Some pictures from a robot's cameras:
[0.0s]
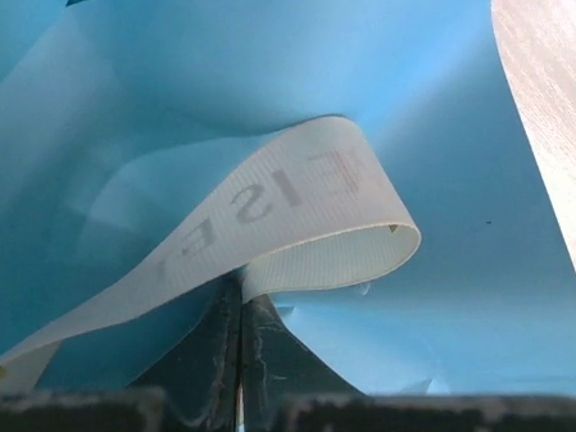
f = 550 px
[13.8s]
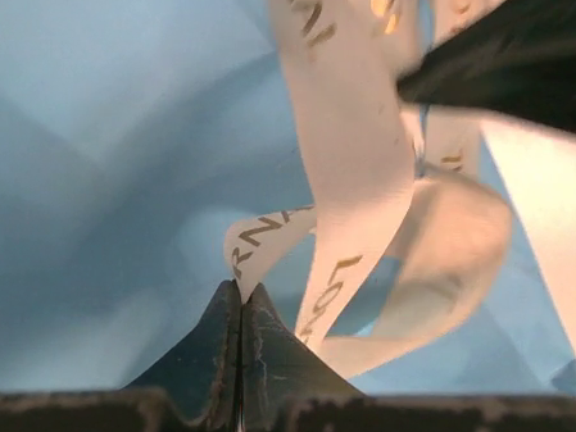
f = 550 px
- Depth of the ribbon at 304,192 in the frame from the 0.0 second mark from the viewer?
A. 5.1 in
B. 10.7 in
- A
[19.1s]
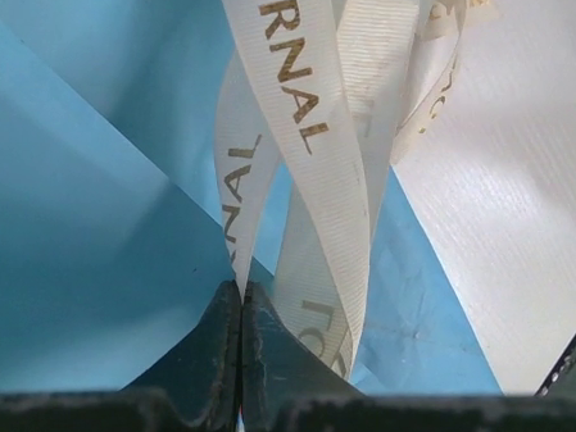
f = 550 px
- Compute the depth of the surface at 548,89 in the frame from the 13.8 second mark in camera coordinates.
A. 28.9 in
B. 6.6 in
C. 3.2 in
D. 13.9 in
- B
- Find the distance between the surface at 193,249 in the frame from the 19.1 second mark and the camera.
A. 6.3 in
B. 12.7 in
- A
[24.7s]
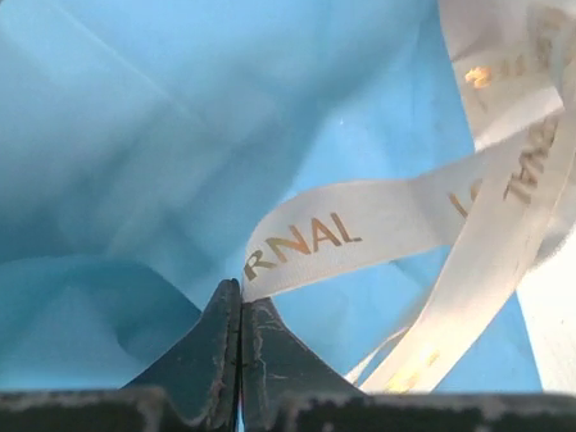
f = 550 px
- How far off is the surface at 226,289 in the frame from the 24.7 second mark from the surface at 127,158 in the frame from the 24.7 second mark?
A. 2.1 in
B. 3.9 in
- B
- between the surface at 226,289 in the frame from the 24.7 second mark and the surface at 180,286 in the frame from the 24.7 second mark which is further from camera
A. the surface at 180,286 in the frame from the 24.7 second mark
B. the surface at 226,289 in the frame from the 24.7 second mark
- A
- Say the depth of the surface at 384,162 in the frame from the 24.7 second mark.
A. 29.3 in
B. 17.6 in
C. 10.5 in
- C
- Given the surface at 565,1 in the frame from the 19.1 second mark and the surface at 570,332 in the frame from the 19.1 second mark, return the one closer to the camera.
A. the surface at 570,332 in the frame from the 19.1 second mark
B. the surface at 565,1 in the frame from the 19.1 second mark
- B
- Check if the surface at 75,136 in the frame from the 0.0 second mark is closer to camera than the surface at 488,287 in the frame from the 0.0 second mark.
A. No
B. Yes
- B
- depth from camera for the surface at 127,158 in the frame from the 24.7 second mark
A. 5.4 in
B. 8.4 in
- B
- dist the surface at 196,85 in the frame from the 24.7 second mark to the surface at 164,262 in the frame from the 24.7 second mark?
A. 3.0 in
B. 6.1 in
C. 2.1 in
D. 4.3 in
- A
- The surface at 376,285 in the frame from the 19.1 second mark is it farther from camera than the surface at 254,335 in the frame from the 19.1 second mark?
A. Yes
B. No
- A
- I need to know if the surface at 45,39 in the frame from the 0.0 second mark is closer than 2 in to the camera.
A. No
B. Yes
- A
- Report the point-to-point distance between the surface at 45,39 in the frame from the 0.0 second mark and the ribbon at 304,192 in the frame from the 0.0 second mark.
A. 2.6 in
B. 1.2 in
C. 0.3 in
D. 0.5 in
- A
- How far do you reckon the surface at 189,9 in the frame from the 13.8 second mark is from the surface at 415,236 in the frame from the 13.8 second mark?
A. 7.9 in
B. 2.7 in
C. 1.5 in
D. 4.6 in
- D
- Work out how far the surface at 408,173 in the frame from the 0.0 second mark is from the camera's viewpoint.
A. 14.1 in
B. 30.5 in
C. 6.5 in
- C
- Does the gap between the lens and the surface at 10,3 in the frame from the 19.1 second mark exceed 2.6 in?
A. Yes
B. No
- A
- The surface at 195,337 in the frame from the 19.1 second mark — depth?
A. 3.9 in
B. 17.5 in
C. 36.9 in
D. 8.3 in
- A
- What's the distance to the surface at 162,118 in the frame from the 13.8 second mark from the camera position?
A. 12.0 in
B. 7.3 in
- B
